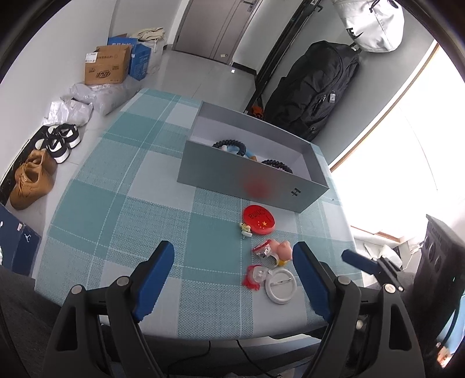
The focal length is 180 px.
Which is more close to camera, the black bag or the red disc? the red disc
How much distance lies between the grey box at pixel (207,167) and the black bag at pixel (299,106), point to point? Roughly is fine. 18 inches
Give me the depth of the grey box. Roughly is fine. 7 inches
